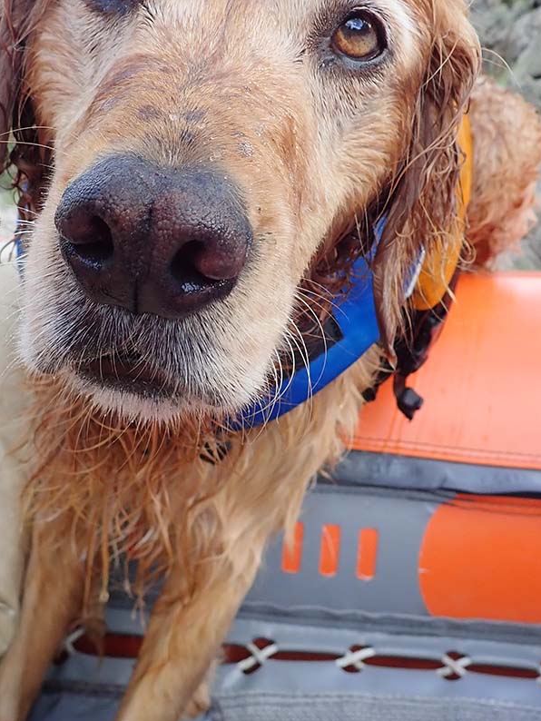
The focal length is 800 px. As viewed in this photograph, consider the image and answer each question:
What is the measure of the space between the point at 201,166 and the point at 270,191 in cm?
19

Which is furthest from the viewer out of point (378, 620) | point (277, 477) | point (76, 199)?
point (378, 620)

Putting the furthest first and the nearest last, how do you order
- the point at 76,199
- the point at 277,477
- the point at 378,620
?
1. the point at 378,620
2. the point at 277,477
3. the point at 76,199

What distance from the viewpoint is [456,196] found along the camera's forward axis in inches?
78.4

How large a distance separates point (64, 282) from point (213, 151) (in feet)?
1.07

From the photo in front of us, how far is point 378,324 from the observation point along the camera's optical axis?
6.33 ft

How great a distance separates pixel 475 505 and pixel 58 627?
4.08ft

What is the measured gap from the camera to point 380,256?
1.88 m

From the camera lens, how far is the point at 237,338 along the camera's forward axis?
131 centimetres

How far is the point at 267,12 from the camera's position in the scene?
5.04 ft

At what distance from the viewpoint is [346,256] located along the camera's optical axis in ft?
6.27

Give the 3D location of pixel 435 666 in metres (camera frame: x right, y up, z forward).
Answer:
(0.49, -0.91, 2.48)

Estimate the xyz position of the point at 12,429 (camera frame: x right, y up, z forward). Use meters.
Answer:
(-0.70, -0.19, 2.16)

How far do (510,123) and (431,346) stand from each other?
1.21 meters

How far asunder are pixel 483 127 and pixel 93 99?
6.69 ft

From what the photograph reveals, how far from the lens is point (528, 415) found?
243 cm

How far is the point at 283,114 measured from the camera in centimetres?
145

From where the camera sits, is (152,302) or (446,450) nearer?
(152,302)

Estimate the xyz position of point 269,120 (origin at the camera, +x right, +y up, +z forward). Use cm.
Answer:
(0, 43, 139)

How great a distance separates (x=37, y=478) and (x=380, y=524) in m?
1.00

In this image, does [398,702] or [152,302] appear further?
[398,702]

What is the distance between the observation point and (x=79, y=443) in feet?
6.56
